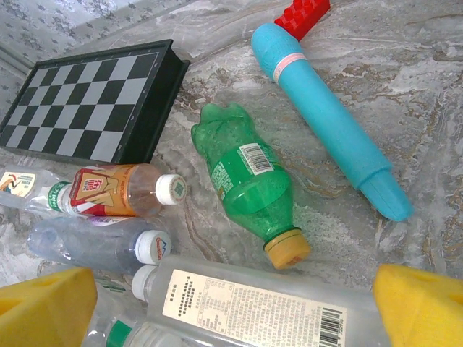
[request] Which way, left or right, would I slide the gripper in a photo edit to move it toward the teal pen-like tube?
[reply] right
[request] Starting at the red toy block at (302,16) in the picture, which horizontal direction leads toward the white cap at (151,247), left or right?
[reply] left
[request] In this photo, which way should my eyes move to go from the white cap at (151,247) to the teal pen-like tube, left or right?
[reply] right
